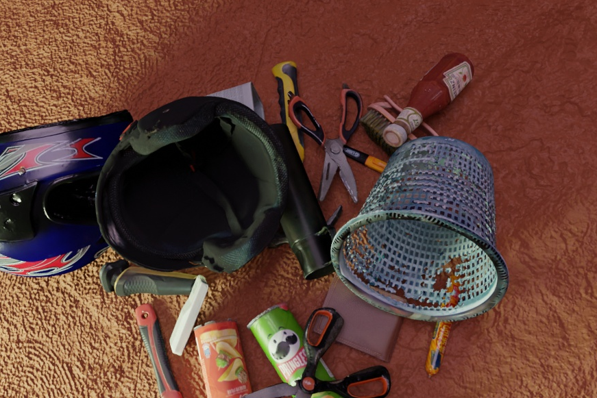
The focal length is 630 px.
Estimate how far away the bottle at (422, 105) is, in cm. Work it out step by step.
Edges: (384, 142), (469, 59)
Real size parallel to the image plane ≈ 18.1 cm
Apparent size = √((469 − 384)² + (142 − 59)²) = 119 px
Distance from the camera = focal length × real size ÷ apparent size = 630 × 18.1 ÷ 119 = 95.8 cm
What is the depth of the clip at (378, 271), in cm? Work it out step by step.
Edges: (376, 254), (375, 284)
Real size parallel to the image plane ≈ 4.6 cm
Apparent size = √((376 − 375)² + (284 − 254)²) = 30 px
Distance from the camera = focal length × real size ÷ apparent size = 630 × 4.6 ÷ 30 = 96.6 cm
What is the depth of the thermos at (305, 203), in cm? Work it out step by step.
Edges: (270, 127), (330, 261)
Real size parallel to the image plane ≈ 22.5 cm
Apparent size = √((330 − 270)² + (261 − 127)²) = 147 px
Distance from the camera = focal length × real size ÷ apparent size = 630 × 22.5 ÷ 147 = 96.4 cm
